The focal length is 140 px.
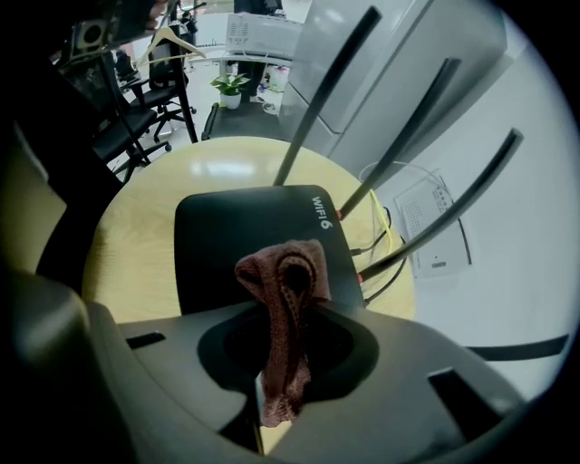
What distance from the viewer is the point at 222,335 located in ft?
0.160

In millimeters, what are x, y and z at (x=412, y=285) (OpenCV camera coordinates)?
(254, 119, 217)

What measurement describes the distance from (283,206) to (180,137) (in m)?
1.639

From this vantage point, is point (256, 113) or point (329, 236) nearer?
point (329, 236)

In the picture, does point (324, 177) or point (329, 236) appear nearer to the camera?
point (329, 236)

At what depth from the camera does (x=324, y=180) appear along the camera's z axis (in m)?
0.243

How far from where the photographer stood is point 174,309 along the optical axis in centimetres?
11.9

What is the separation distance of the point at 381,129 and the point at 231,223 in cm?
60.0

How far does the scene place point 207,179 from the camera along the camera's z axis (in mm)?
181

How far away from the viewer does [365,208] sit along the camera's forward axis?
0.799 ft

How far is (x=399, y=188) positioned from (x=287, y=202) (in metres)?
0.559

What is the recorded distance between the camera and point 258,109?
63.5 cm

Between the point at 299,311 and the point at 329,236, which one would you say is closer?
the point at 299,311

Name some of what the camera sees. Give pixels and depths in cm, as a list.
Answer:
- reddish-brown cloth (285, 298): 8.3 cm

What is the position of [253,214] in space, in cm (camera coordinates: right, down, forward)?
(-3.8, -1.5, 13.3)

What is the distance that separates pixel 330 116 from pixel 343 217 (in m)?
0.387

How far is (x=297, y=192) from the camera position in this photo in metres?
0.156

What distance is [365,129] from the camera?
0.375 m
